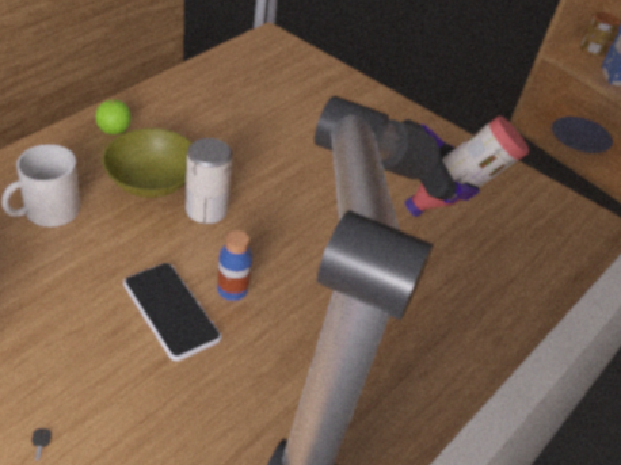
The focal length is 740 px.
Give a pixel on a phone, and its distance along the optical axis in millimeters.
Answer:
(171, 311), 995 millimeters

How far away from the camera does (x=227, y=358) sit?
964 millimetres

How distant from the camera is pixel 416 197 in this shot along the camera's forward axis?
3.544ft

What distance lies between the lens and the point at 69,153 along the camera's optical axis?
106.9 cm

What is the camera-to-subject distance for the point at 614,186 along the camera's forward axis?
236.2 cm

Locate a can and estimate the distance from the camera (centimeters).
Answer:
[208, 180], 106.6 centimeters

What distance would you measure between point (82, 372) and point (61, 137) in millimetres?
485

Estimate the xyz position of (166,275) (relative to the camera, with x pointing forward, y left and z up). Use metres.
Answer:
(1.037, 0.206, -0.062)

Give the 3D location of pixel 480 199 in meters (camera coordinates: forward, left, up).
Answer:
(1.259, -0.277, 0.053)

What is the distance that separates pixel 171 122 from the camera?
1.298 metres

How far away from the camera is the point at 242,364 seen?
961 millimetres

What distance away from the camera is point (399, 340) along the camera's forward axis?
102.7 centimetres

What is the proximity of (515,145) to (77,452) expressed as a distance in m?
0.670

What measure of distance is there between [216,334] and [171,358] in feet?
0.228

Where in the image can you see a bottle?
[476,162]

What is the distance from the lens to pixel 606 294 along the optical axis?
19.37 inches
